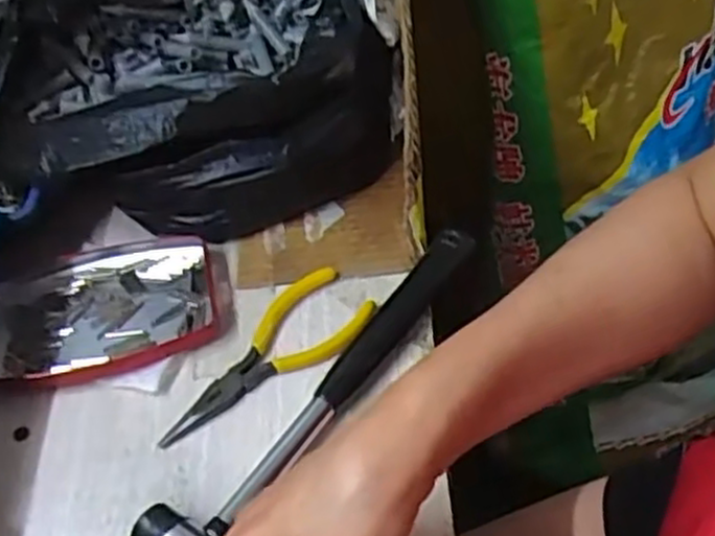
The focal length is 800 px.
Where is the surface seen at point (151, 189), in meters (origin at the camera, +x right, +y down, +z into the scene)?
(-0.117, -0.045, 0.471)

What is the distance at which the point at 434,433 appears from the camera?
0.952 ft

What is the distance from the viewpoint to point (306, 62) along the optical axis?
1.492 ft

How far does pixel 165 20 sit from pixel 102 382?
0.832ft

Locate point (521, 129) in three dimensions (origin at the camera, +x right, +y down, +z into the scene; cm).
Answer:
(13.2, -11.1, 62.7)

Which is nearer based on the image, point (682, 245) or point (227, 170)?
point (682, 245)

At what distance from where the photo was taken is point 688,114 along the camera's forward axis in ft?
2.191

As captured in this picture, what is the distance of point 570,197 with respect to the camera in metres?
0.675

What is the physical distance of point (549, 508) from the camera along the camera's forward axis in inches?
19.97

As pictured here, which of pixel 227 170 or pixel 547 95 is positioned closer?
pixel 227 170

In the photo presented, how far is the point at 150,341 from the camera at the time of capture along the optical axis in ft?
1.481

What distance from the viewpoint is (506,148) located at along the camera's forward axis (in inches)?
25.41

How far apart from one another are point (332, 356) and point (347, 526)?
0.161 metres

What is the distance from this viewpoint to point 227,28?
54.5 centimetres

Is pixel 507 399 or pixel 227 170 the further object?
pixel 227 170

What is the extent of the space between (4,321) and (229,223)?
0.438ft

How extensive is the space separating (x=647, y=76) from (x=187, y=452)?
0.469 m

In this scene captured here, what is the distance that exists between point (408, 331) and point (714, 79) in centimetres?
43.9

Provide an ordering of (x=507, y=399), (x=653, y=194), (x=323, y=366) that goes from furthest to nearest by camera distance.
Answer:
(x=323, y=366) > (x=653, y=194) > (x=507, y=399)

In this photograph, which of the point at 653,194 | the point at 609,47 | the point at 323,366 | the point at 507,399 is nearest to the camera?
the point at 507,399

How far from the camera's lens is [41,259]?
526 mm

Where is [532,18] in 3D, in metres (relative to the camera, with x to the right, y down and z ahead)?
(0.127, -0.180, 0.562)

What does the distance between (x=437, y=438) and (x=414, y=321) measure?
15.1 cm
